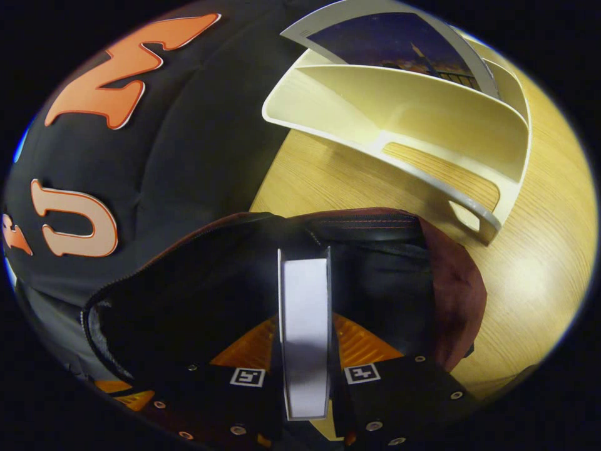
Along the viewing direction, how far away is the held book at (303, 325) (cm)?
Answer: Approximately 11.3 cm.
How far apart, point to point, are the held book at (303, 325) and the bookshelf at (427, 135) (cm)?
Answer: Approximately 28.6 cm.
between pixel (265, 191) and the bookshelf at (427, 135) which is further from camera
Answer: Pixel (265, 191).
